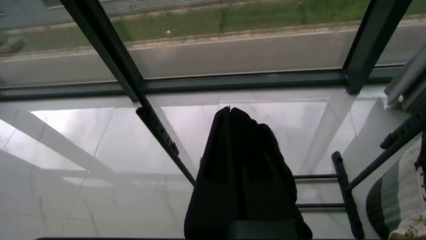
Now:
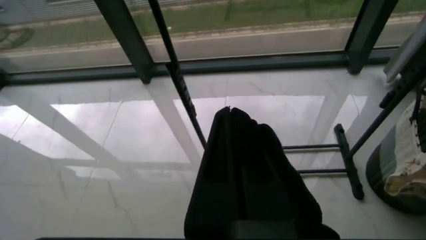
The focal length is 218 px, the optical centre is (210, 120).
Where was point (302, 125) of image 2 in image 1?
[298, 151]
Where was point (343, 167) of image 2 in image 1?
[342, 201]
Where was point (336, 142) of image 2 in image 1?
[334, 172]
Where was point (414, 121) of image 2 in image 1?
[419, 167]
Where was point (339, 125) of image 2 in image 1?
[337, 152]
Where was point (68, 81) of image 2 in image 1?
[56, 97]
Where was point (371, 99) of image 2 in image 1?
[370, 122]
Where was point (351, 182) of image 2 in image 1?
[350, 219]
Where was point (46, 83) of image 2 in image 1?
[33, 99]
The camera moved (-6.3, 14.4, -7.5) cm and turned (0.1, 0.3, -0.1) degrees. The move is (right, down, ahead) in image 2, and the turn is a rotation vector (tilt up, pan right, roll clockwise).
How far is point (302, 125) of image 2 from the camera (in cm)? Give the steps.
Same point in image 1: (298, 151)
Lens distortion: small
With the camera's turn undone = (298, 151) rotated by (-0.1, -0.3, 0.1) degrees = (297, 151)
Disparity in y = 151 - 125 = 26 px
Pixels from centre = 151 - 120 = 31 px
Depth = (focal length * move down - pixels from centre * move ahead) / disparity = (218 * 14.4 - 31 * (-7.5)) / 26 = (3139.2 - (-232.5)) / 26 = 3371.7 / 26 = 129.7 cm
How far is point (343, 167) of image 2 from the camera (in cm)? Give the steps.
Same point in image 1: (342, 201)
Lens distortion: small
With the camera's turn undone = (342, 201) rotated by (-0.1, -0.3, 0.1) degrees = (340, 201)
Disparity in y = 201 - 167 = 34 px
Pixels from centre = 201 - 120 = 81 px
Depth = (focal length * move down - pixels from centre * move ahead) / disparity = (218 * 14.4 - 81 * (-7.5)) / 34 = (3139.2 - (-607.5)) / 34 = 3746.7 / 34 = 110.2 cm
